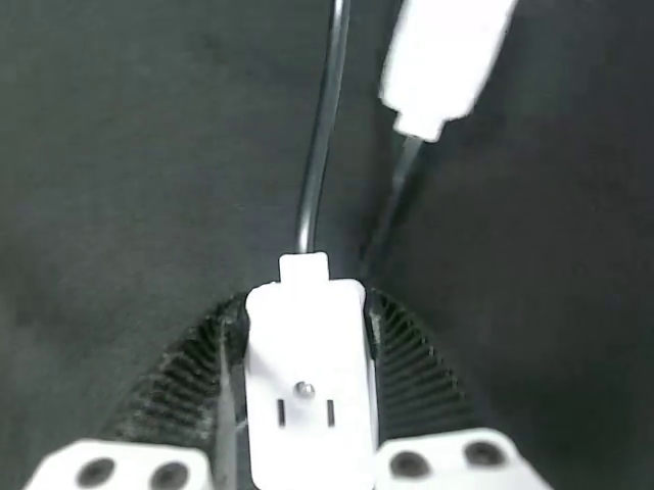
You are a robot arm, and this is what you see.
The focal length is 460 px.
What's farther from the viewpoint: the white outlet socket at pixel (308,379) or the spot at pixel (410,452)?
the white outlet socket at pixel (308,379)

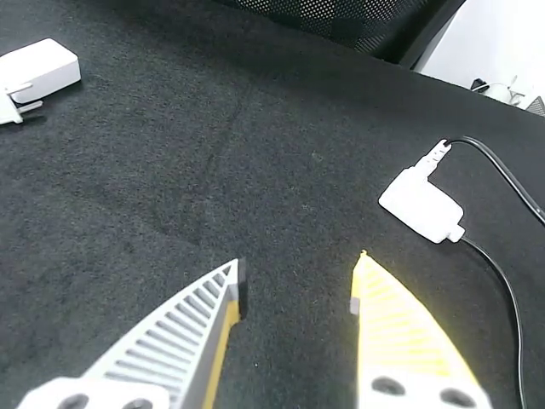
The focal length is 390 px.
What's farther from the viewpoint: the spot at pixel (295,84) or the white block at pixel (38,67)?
the spot at pixel (295,84)

